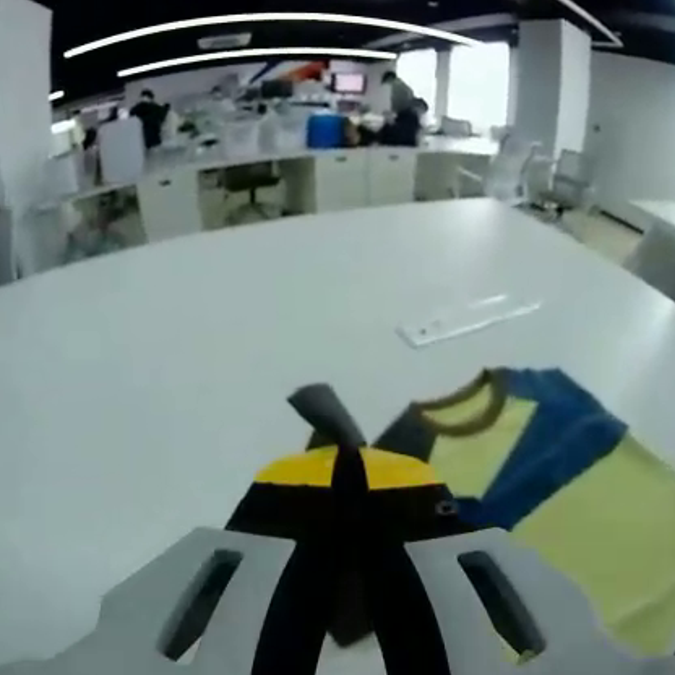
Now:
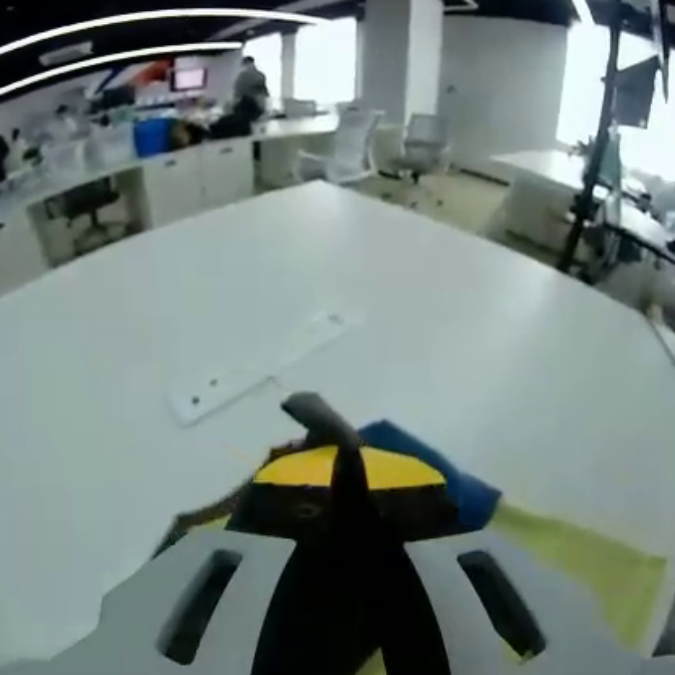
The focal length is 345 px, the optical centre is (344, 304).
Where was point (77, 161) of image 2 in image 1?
[251, 139]
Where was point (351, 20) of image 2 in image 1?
[504, 45]
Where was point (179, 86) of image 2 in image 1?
[339, 88]
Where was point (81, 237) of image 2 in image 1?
[236, 211]
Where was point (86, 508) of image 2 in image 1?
hidden
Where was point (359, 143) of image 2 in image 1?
[515, 170]
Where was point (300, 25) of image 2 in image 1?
[455, 44]
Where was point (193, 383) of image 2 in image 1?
[419, 323]
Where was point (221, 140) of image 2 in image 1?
[389, 146]
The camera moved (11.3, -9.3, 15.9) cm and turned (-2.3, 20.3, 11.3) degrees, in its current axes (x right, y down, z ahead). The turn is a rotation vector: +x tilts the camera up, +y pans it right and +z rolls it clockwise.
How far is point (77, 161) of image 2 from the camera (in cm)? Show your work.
Same point in image 1: (251, 139)
Lens distortion: too large to triangulate
Depth by eye ≈ 142.0 cm
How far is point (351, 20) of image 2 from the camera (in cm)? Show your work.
Same point in image 1: (504, 45)
Lens distortion: too large to triangulate
Depth by eye ≈ 438.7 cm
